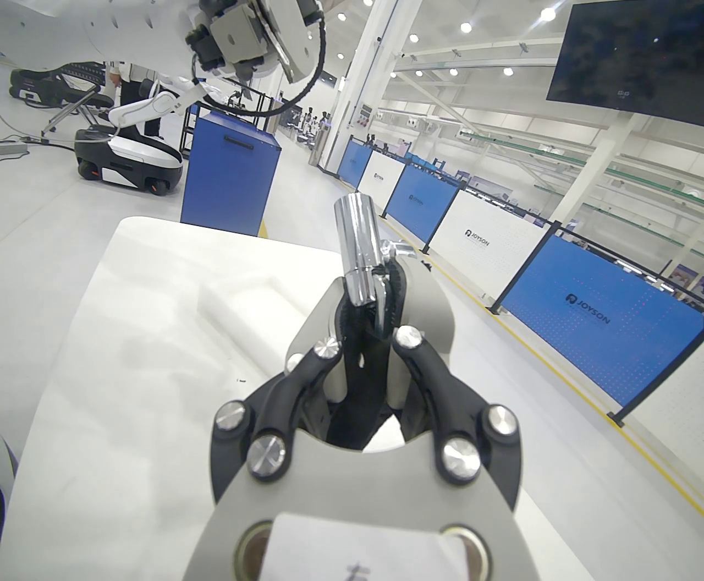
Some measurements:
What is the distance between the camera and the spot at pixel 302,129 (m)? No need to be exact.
6.21 m

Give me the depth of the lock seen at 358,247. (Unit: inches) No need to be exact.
4 in

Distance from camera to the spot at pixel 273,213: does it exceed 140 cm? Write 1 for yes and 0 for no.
1

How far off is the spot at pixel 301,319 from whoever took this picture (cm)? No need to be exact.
52 cm

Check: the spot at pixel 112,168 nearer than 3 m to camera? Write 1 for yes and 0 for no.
1

